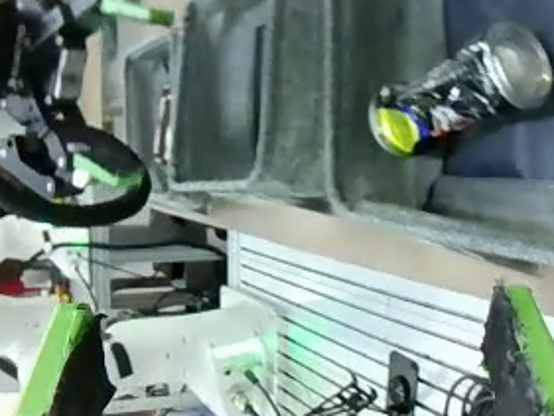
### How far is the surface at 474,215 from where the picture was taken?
0.491 meters from the camera.

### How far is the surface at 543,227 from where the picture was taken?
0.434 meters from the camera.

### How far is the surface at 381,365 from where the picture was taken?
0.870 meters from the camera.

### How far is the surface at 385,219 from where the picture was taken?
0.461 meters from the camera.

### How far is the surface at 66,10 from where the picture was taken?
0.398 meters from the camera.

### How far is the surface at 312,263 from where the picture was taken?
1.031 meters from the camera.

